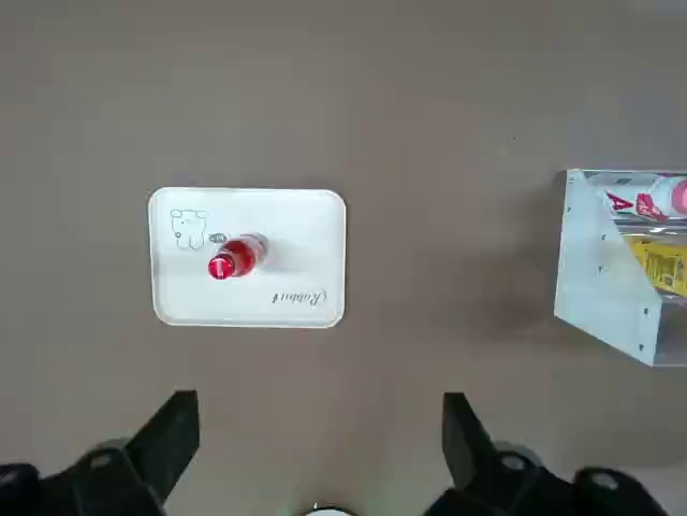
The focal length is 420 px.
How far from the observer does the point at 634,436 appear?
0.722 metres

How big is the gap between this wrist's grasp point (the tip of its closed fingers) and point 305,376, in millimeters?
565

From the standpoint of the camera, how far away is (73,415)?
70.8 cm

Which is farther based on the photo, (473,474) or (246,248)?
(246,248)

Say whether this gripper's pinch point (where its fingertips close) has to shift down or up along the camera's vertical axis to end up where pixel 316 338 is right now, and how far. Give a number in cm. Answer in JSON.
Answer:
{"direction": "down", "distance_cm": 7.2}

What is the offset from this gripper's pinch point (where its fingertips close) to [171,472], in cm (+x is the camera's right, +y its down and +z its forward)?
(-4.3, 1.1, -3.5)

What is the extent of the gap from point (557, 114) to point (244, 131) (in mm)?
485

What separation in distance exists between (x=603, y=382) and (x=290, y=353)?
536 mm

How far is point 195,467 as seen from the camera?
2.375ft

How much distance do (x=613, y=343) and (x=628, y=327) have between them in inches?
1.43

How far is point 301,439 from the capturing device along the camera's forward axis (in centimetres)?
71.7

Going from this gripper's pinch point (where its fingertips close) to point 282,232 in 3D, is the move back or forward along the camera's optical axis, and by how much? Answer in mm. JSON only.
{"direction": "forward", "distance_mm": 505}

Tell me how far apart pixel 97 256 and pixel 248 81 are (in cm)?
36.8

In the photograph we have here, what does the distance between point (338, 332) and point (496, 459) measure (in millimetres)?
596

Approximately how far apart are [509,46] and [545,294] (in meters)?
0.391

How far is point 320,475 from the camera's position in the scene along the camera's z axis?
72.8 centimetres

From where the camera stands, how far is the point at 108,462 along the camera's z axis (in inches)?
3.79

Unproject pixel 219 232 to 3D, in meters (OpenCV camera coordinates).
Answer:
(-0.200, -0.050, 0.661)

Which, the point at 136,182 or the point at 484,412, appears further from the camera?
the point at 484,412

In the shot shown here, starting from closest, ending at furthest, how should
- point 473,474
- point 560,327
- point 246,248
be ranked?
point 473,474
point 246,248
point 560,327

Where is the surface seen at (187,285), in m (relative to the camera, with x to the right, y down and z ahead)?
(-0.256, 0.035, 0.674)

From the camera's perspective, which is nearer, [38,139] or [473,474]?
[473,474]

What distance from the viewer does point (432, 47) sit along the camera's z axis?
0.624m

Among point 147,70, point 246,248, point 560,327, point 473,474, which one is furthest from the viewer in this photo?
point 560,327

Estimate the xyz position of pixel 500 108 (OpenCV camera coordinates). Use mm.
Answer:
(239, -240, 638)

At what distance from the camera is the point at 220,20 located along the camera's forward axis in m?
0.615

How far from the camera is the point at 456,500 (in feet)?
0.252
